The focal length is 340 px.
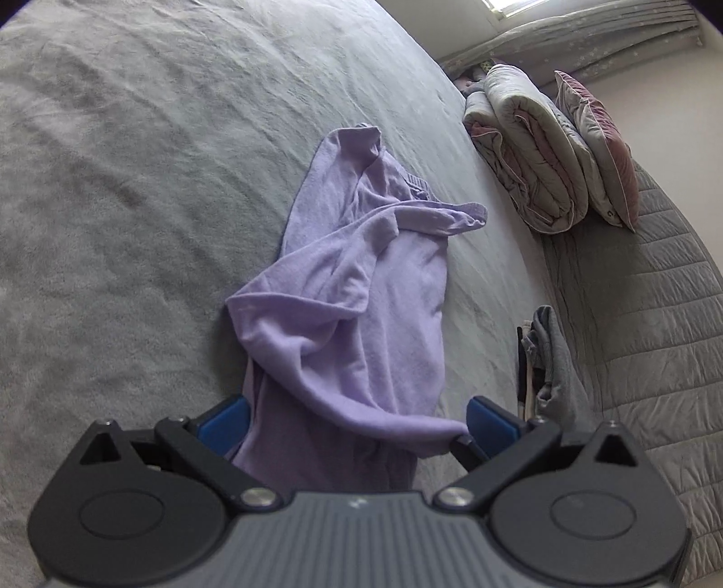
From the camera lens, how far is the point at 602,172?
0.805m

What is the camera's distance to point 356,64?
0.405 metres

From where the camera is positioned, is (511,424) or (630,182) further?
(630,182)

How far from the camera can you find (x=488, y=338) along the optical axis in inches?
16.35

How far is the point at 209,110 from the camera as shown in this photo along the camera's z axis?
0.599ft

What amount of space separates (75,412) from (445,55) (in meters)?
2.538

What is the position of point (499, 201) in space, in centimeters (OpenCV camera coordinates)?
(36.5, -29.9, 77.3)

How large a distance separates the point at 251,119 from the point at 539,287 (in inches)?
31.68

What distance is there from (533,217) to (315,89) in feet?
3.023

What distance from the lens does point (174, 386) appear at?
0.424ft

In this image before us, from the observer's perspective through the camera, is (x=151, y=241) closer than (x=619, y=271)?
Yes

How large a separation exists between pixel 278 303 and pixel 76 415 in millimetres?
108

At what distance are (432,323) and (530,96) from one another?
0.872m

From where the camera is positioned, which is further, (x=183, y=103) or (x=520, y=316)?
(x=520, y=316)

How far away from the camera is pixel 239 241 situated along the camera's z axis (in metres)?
0.178

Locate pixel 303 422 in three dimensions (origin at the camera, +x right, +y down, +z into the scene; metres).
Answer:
(-0.028, 0.054, 0.167)

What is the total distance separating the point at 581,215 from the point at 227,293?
46.56 inches

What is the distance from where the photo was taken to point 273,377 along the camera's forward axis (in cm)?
15.7

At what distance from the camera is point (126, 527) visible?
0.042 m

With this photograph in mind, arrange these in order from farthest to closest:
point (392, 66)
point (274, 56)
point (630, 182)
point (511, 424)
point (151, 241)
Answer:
1. point (630, 182)
2. point (392, 66)
3. point (274, 56)
4. point (151, 241)
5. point (511, 424)

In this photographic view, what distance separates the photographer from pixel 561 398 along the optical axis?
0.393m

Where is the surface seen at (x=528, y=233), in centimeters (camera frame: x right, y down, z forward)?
(53.6, -26.5, 93.5)

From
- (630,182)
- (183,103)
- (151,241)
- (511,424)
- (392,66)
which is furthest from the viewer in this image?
(630,182)
